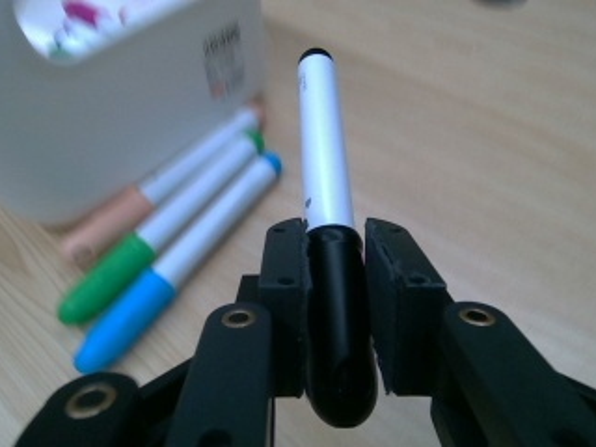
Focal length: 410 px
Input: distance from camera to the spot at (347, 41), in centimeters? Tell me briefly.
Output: Roughly 30.1cm.
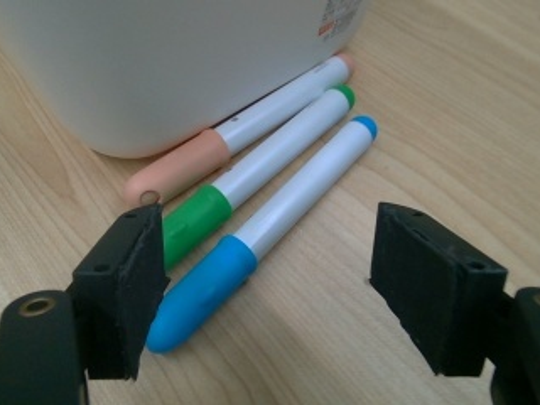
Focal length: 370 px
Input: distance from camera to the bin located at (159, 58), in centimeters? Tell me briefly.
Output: Roughly 11.0cm.
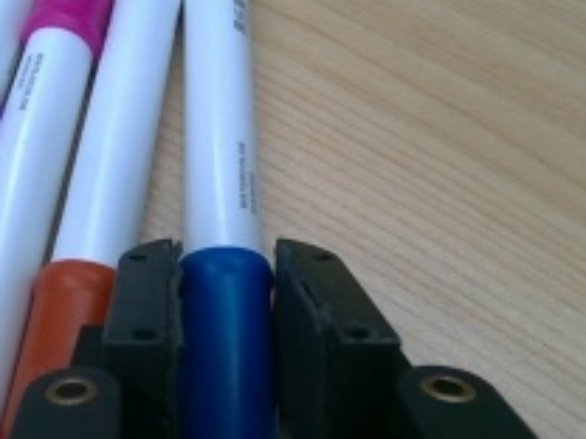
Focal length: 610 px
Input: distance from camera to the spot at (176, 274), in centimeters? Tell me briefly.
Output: Roughly 8.1cm.
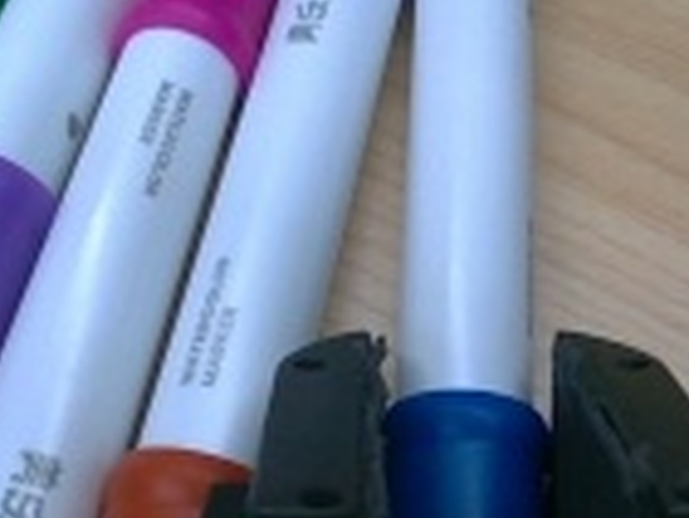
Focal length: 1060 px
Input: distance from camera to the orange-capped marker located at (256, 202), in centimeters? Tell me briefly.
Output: Roughly 10.7cm.
